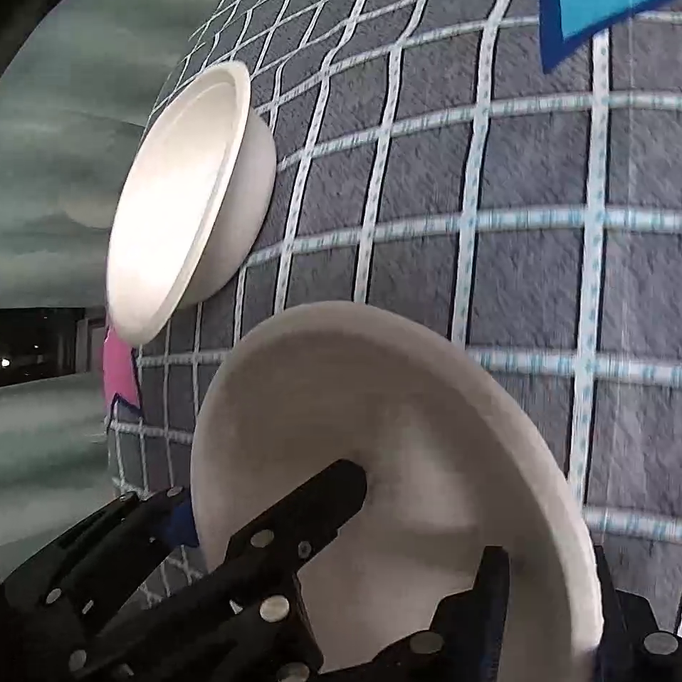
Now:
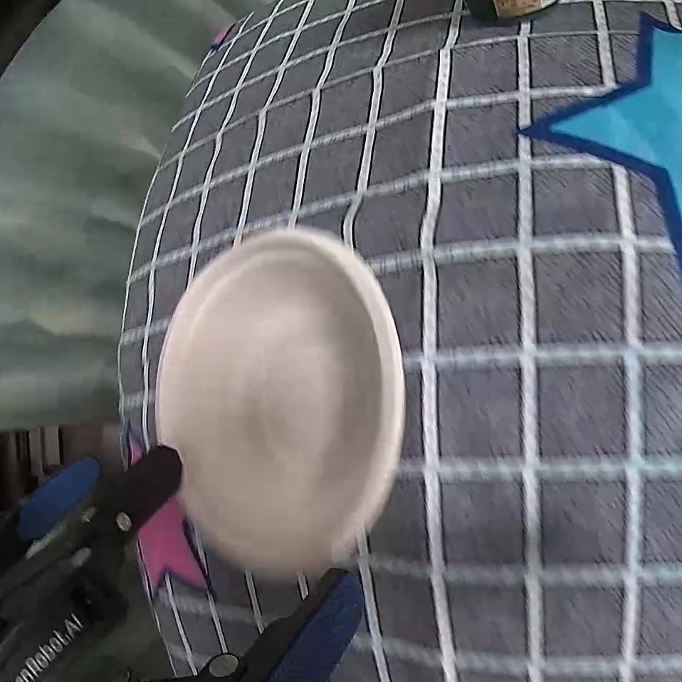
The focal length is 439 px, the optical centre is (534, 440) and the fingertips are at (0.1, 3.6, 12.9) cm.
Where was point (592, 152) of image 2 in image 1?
out of view
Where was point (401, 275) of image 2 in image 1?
[305, 95]
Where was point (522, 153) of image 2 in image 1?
out of view
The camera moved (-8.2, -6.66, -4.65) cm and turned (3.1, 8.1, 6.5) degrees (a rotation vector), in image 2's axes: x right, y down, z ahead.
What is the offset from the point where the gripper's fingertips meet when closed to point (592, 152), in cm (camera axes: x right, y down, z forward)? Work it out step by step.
Same point in image 1: out of view, so can't triangulate
Depth by eye ≈ 15.2 cm
Right of the camera ≈ 2.4 cm
Down from the camera ≈ -11.9 cm
Offset = (right, down, depth) − fingertips = (2.4, -11.9, 15.2) − (0.1, 3.6, 12.9) = (2.3, -15.5, 2.3) cm
Would closing now pinch that exact spot? no
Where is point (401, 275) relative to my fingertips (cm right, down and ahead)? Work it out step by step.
Same point in image 1: (305, 95)
Lens distortion: too large to triangulate
Depth by eye ≈ 16.8 cm
Right of the camera ≈ -5.6 cm
Down from the camera ≈ -6.9 cm
Offset = (right, down, depth) − fingertips = (-5.6, -6.9, 16.8) − (0.1, 3.6, 12.9) = (-5.7, -10.5, 3.9) cm
Would closing now pinch that exact spot? no
